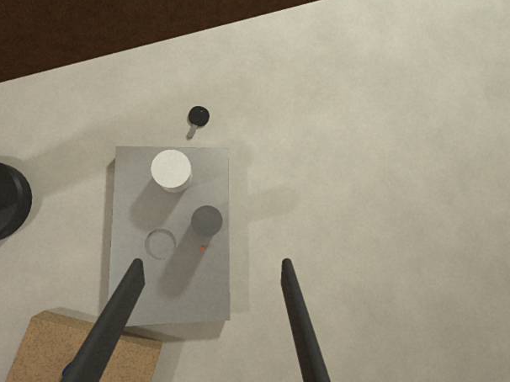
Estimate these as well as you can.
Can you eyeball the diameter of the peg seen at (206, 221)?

about 0.029 m

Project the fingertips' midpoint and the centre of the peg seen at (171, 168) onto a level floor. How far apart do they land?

about 0.085 m

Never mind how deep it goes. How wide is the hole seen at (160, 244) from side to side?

about 0.033 m

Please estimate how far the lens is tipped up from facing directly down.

about 12°

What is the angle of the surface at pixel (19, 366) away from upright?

about 90°

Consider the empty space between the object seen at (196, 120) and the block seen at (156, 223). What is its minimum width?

about 0.017 m

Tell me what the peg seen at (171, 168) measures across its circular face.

about 0.038 m

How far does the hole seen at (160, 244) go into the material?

about 0.004 m

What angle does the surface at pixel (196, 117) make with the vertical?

about 90°

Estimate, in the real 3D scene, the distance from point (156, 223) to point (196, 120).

about 0.134 m

